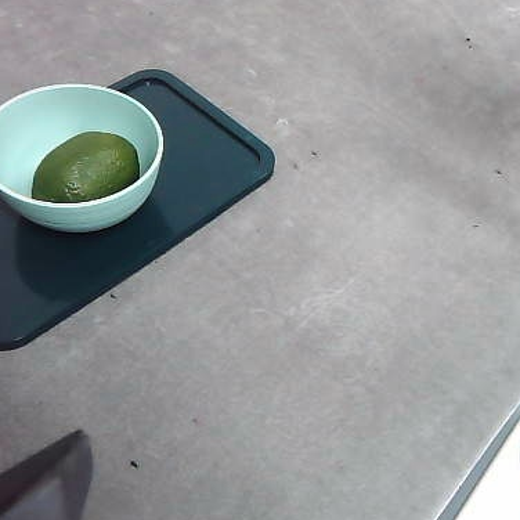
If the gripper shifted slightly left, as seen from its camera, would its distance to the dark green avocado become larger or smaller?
Smaller
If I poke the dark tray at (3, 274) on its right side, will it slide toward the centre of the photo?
No
